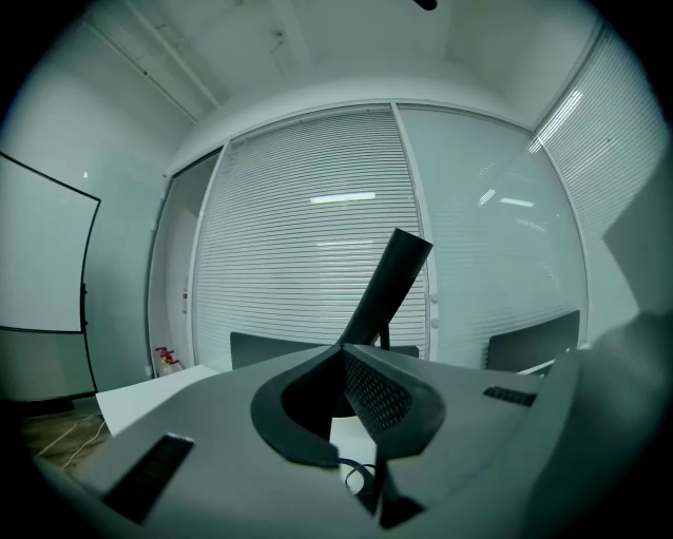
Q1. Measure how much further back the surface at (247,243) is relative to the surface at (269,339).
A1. 11.3 cm

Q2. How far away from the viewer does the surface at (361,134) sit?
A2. 72.6 cm

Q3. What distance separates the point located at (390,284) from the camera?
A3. 15.9 cm

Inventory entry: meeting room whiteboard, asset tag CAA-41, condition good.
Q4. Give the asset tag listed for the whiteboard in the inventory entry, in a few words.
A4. CAA-41

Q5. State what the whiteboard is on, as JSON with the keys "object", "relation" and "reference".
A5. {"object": "whiteboard", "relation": "on", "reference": "wall"}

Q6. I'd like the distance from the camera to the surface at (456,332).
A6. 52.6 cm

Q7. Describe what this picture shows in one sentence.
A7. A fisheye view of an office-like room with glass panels and blinds, a whiteboard at the left, and a black angular object with a slanted bar in the foreground.

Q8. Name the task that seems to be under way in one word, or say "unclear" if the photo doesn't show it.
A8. unclear

